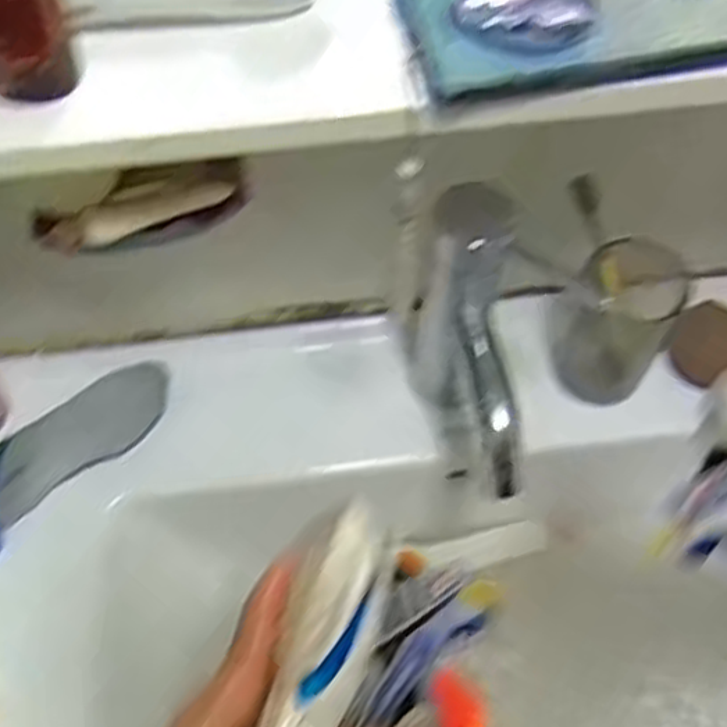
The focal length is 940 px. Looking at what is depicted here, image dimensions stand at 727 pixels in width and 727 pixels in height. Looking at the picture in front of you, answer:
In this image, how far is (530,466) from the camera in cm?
72.2

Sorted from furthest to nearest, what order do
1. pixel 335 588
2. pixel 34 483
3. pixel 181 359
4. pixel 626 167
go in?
pixel 626 167
pixel 181 359
pixel 34 483
pixel 335 588

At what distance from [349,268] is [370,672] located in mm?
418

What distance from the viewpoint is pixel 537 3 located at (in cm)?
41.4

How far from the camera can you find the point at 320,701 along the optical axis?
0.359 meters

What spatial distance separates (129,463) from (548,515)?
32.1 cm

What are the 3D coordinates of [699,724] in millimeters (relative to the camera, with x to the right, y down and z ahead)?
(240, 259, 670)

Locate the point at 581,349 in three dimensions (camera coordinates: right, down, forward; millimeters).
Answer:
(151, -8, 671)

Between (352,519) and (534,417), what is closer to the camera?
(352,519)

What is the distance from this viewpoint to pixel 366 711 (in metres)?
0.363

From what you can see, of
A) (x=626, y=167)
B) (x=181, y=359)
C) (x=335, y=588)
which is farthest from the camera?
(x=626, y=167)

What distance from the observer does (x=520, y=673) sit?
2.293ft

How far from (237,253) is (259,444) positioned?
150 millimetres

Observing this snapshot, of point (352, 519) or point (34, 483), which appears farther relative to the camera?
point (34, 483)

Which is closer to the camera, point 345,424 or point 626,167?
point 345,424

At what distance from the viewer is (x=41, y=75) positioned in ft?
1.321

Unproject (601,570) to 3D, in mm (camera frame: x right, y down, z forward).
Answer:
(182, 160, 727)

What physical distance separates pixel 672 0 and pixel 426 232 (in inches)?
6.90

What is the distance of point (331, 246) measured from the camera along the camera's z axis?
0.728 metres

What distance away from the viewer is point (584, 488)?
71.6cm

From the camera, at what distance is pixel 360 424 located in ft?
2.284

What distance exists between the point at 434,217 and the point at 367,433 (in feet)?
0.655

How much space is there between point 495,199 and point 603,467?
0.800 feet
